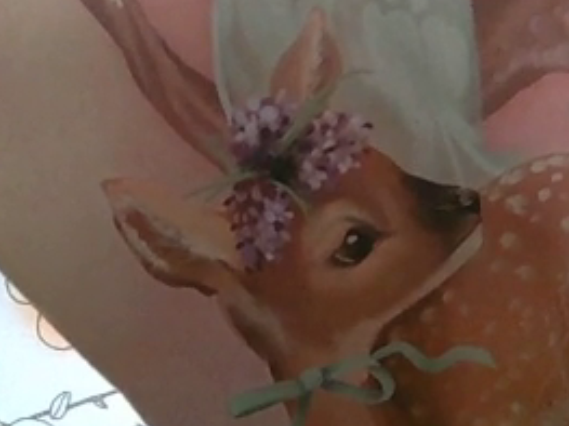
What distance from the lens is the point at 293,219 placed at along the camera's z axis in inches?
3.74

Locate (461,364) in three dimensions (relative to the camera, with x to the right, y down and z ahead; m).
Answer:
(0.020, 0.017, 0.096)

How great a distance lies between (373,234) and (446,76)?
19mm

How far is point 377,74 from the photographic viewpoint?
9.4 cm

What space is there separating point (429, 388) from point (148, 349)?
32 millimetres

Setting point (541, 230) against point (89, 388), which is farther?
point (89, 388)

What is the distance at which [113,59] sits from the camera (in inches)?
3.73

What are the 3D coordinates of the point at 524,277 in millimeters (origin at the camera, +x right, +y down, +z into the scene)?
(27, 7, 96)

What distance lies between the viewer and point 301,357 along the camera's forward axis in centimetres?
9.6

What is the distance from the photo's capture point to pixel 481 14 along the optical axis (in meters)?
0.09

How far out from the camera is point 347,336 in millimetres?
96

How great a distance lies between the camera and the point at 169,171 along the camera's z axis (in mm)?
95

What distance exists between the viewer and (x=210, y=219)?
3.73 inches

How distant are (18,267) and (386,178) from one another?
0.04 m

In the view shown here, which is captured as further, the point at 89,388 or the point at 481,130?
the point at 89,388

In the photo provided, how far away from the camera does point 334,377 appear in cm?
9.6

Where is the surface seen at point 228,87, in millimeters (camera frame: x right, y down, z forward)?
(-6, -14, 95)

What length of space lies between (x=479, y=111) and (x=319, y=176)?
1.9 cm

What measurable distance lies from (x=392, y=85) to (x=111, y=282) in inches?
1.52
